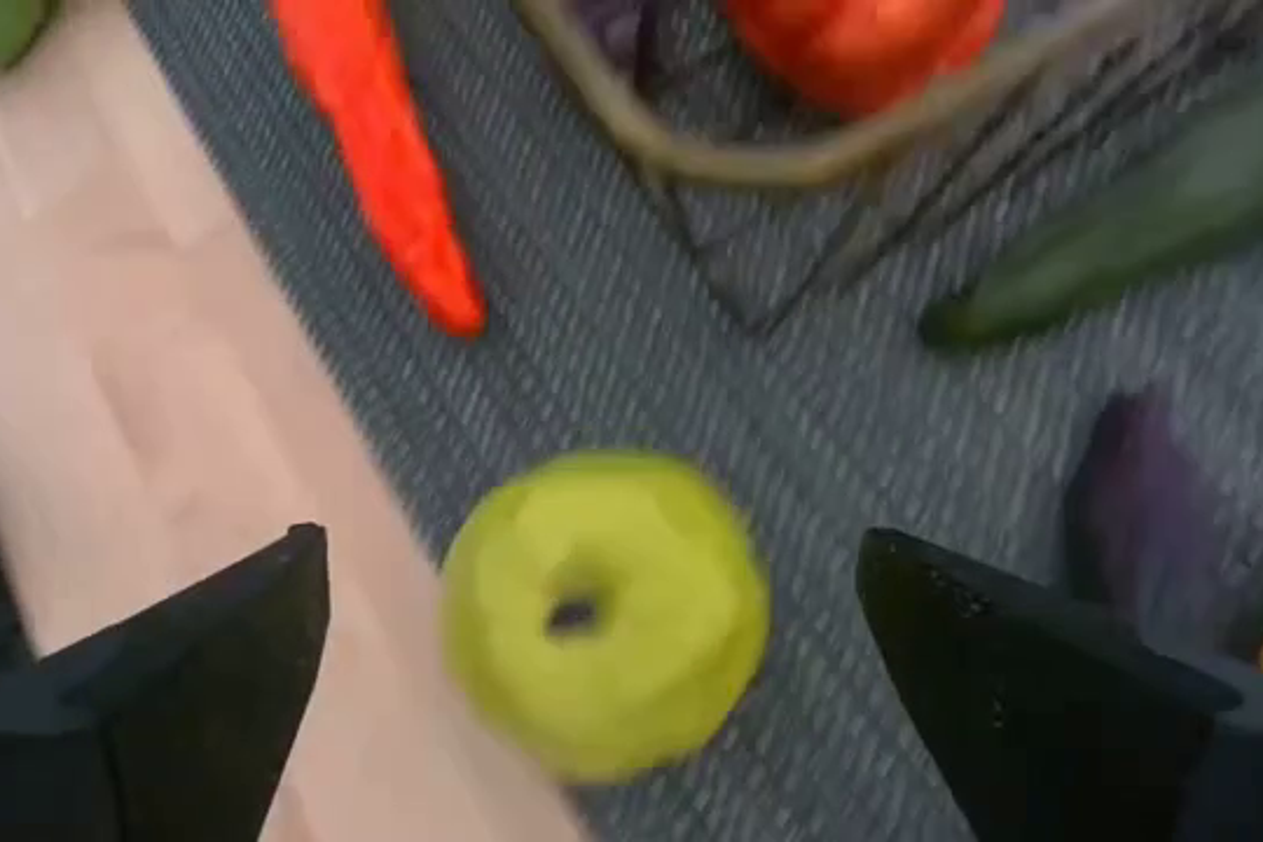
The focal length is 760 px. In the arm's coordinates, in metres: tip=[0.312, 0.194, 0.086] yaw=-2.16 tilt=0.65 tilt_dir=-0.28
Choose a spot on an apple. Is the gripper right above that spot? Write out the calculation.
Apple: pixel (606, 611)
Where the gripper would land: (631, 571)
Gap right in the picture ≈ -0.004 m
Gap up in the picture ≈ -0.008 m
Picture right, in the arm's axes = (cos(yaw), sin(yaw)) = (cos(-2.16), sin(-2.16)) = (-0.556, -0.831)
Picture up, in the arm's axes = (-sin(yaw), cos(yaw)) = (0.831, -0.556)
Move = gap right · picture right + gap up · picture up = -0.004 · (-0.556, -0.831) + (-0.008) · (0.831, -0.556) = (-0.004, 0.008) m
New position = tip + move = (0.312, 0.194) + (-0.004, 0.008) = (0.308, 0.202) m
Distance to move = √((-0.004)² + 0.008²) = 0.009 m
Lined up (within 0.02 m)? 0.009 < 0.02, so yes
